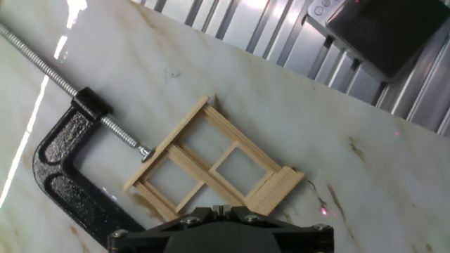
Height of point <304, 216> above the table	0.0 cm
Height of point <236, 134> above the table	1.5 cm
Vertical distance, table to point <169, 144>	1.7 cm
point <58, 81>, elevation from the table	1.9 cm
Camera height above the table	38.2 cm
